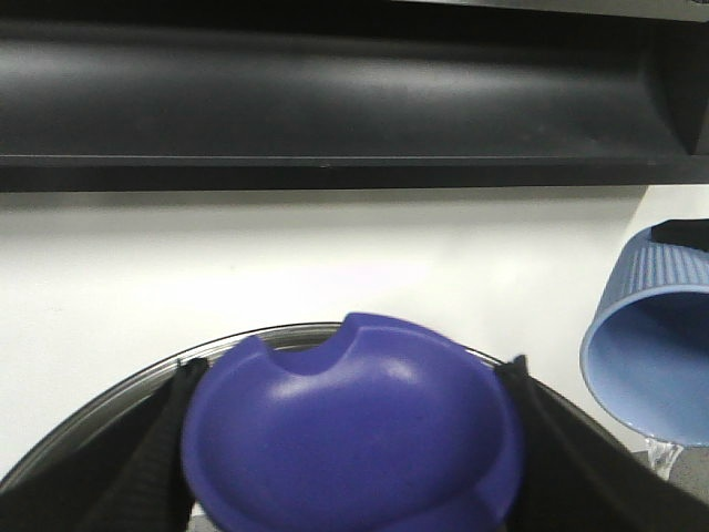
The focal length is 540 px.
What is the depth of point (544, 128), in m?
0.417
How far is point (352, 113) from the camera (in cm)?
38.4
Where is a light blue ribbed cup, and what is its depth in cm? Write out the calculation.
Pixel: (654, 333)
Edge pixels: (644, 229), (644, 436)
Apparent size = 436 - 229 = 207 px
Real size ~ 10.6 cm
Depth = focal length * real size / apparent size = 540 * 10.6 / 207 = 27.7 cm
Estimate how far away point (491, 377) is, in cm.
8.8
